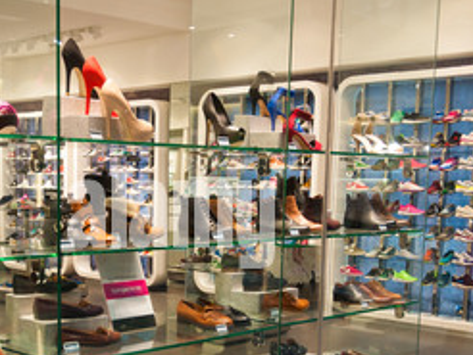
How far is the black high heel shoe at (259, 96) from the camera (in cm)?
344.9
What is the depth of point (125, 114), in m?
2.580
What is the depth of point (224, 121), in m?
3.291
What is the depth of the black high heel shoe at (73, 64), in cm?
271.9
